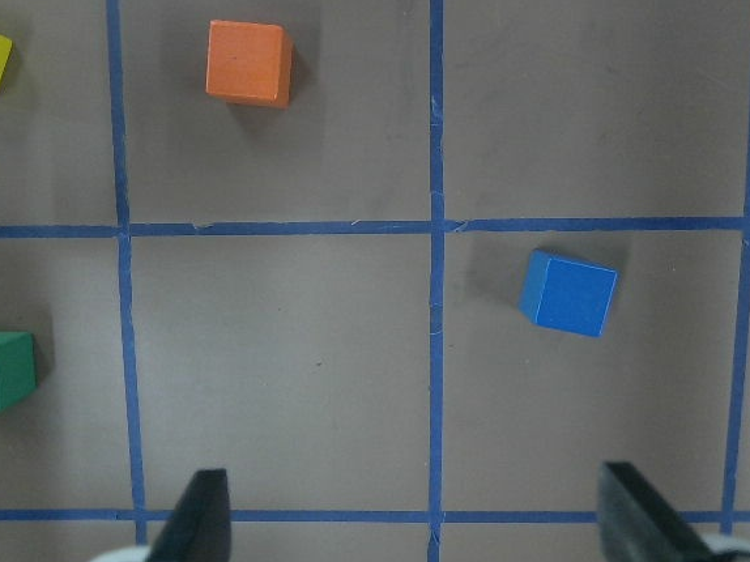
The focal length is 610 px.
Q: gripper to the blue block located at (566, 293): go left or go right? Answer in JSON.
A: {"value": "right"}
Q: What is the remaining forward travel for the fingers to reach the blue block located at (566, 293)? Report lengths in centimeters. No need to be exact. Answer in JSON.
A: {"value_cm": 26}
